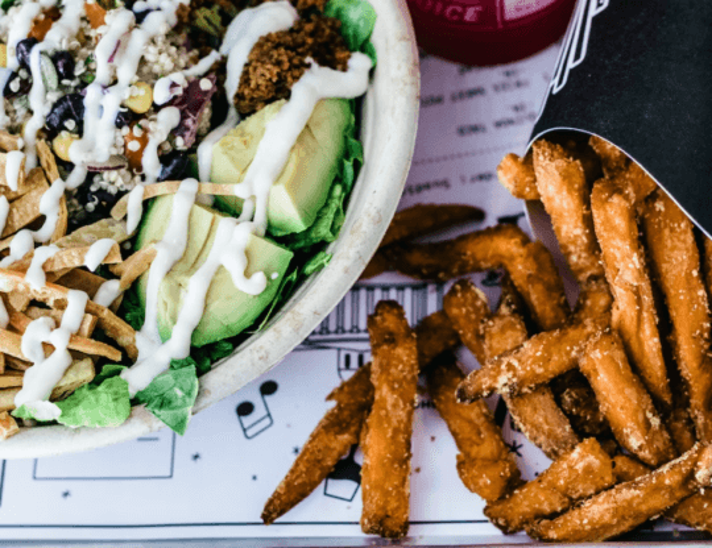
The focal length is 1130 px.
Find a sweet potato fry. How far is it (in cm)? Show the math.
Location: (388, 422)
Endpoints: (385, 535), (393, 303)
Apparent size = √((393 − 385)² + (535 − 303)²) = 232 px
Actual size ≈ 8.3 cm
Distance = focal length × actual size ÷ apparent size = 1130 × 8.3 ÷ 232 = 40.4 cm
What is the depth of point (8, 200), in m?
0.390
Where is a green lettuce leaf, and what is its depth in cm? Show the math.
Location: (96, 405)
Endpoints: (57, 419), (128, 395)
Apparent size = √((128 − 57)² + (419 − 395)²) = 75 px
Actual size ≈ 2.5 cm
Distance = focal length × actual size ÷ apparent size = 1130 × 2.5 ÷ 75 = 37.7 cm
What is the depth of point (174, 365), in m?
0.379
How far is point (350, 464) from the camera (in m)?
0.436
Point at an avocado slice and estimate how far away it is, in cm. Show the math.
Location: (222, 287)
Endpoints: (141, 223), (261, 312)
Apparent size = √((261 − 141)² + (312 − 223)²) = 149 px
Actual size ≈ 5.1 cm
Distance = focal length × actual size ÷ apparent size = 1130 × 5.1 ÷ 149 = 38.7 cm
